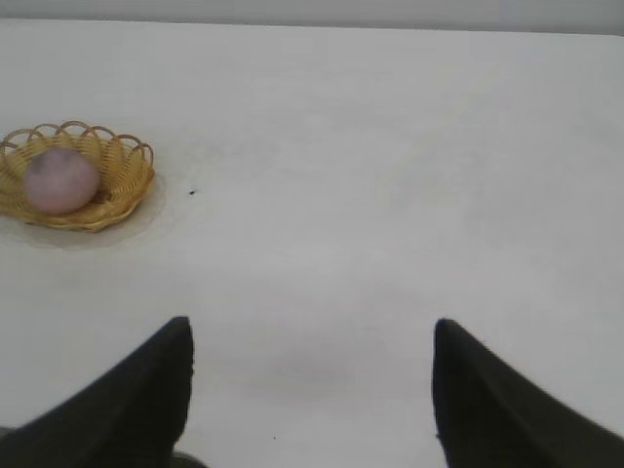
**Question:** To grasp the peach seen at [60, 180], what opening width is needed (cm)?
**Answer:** 5.6 cm wide.

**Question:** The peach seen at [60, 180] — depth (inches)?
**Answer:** Somewhere near 15.5 in.

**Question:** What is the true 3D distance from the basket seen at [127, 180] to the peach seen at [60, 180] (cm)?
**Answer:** approx 5.2 cm

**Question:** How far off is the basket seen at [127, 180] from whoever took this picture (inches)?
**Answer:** Maybe 16.9 in.

